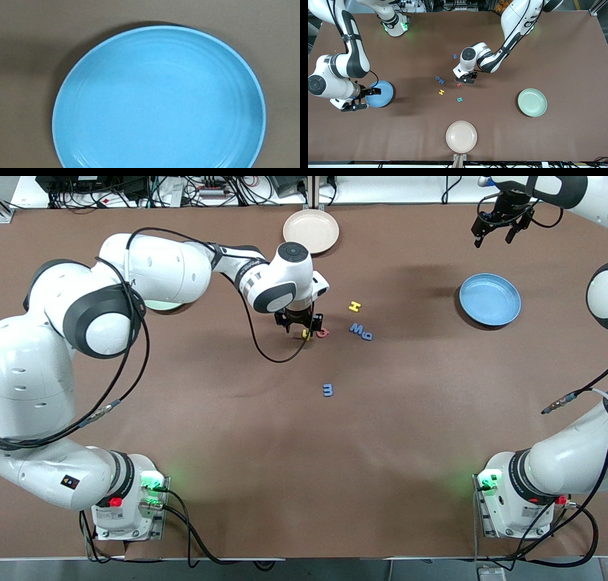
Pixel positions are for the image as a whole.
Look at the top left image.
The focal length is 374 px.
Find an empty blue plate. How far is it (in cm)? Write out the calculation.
Location: (159, 116)
Endpoints: (60, 164), (256, 78)
Span in the image = √((256 - 60)² + (164 - 78)²) = 214 px
Real span ≈ 19.5 cm
Depth = focal length · real span / span in the image = 374 · 19.5 / 214 = 34.1 cm
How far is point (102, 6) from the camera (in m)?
0.333
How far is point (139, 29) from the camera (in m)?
0.312
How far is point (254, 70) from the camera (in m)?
0.349
